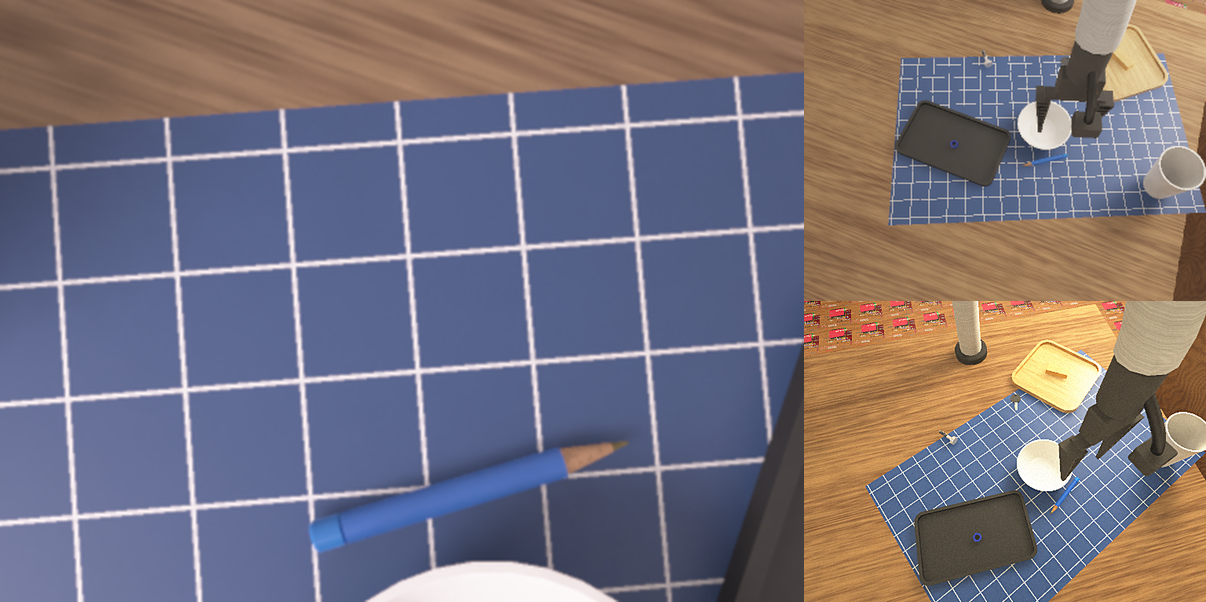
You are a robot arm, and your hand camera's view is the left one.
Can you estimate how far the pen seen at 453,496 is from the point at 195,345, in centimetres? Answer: 9.6 centimetres
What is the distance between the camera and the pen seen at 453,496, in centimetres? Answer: 24.6 centimetres
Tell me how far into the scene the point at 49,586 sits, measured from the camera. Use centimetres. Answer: 25.3 centimetres
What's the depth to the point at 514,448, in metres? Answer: 0.257 metres
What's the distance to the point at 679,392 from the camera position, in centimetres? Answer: 25.8 centimetres
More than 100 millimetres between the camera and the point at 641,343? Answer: yes
